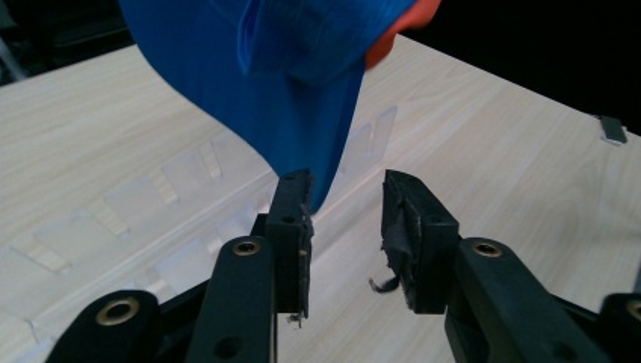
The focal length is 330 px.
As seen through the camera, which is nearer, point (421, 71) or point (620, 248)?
point (620, 248)

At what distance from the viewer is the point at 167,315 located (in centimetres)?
6.3

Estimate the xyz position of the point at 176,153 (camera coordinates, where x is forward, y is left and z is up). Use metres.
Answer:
(0.325, 0.143, 0.028)

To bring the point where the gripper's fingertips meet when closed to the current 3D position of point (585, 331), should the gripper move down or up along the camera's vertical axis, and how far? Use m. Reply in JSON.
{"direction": "down", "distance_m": 0.021}

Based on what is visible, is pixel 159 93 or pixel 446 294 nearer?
pixel 446 294

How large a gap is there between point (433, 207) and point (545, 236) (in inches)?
10.39

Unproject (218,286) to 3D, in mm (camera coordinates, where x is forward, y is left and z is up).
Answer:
(60, 19, -19)

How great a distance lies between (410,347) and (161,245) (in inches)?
7.81

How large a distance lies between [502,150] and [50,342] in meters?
0.422

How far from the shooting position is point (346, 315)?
231 mm

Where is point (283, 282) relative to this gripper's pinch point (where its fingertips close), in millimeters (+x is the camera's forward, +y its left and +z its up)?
(-35, 18, -17)

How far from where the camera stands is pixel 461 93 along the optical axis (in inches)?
16.79

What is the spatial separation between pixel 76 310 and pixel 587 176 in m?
0.465

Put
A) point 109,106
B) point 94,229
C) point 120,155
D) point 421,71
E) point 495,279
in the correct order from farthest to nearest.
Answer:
point 421,71, point 109,106, point 120,155, point 94,229, point 495,279

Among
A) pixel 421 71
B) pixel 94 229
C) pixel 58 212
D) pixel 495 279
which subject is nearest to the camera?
pixel 495 279

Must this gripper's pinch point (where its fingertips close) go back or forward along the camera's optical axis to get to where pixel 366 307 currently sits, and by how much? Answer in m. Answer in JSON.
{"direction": "forward", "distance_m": 0.122}

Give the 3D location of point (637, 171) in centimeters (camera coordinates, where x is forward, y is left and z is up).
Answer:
(34.3, -33.3, 1.1)

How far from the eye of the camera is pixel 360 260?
26.0 centimetres

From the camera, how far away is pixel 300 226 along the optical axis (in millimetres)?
76

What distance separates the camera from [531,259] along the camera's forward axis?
0.881 ft

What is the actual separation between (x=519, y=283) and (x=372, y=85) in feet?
1.290

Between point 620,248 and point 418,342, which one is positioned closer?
point 418,342

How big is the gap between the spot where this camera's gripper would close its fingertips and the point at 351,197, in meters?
0.188

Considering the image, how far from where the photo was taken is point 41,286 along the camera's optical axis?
208mm

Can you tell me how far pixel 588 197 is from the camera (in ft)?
1.039

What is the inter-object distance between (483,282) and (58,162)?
0.374 m

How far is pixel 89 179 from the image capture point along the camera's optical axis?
29.8 cm
